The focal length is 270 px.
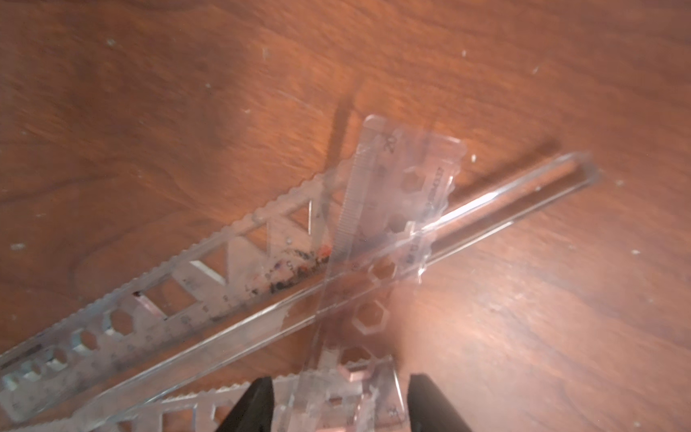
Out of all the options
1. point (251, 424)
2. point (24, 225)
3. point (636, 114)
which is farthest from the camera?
point (24, 225)

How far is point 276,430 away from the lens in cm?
11.9

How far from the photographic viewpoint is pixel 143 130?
0.107m

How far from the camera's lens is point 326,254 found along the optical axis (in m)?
0.106

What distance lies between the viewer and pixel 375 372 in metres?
0.110

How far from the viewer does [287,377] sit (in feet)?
0.378

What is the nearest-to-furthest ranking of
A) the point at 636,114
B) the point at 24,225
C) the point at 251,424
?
the point at 251,424
the point at 636,114
the point at 24,225

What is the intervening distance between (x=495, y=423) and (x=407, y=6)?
0.500 feet

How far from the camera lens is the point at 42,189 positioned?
115mm

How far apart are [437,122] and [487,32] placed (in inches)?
1.16

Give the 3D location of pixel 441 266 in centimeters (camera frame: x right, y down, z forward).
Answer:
(3.7, 1.8, 10.2)

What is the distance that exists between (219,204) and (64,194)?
0.069 metres

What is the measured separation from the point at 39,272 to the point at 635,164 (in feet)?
0.792

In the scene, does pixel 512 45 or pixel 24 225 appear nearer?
pixel 512 45

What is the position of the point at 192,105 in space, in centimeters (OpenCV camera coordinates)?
(-5.8, -3.9, 10.4)

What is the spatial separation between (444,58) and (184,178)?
10.4 cm

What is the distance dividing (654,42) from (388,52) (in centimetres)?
8.2

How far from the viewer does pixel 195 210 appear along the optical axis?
0.109m

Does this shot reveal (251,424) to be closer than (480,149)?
Yes

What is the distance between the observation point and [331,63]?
0.097m

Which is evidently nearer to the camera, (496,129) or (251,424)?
(251,424)

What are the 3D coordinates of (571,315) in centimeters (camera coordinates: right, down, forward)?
(8.5, 3.5, 10.0)

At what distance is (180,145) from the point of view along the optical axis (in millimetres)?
106
